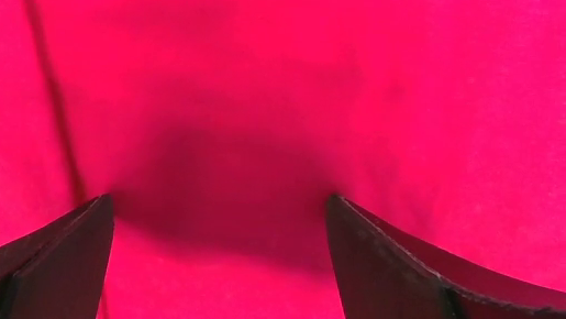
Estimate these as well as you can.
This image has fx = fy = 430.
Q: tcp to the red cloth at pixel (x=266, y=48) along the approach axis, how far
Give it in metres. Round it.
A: 0.02 metres
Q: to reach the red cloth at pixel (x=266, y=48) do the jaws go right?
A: Yes
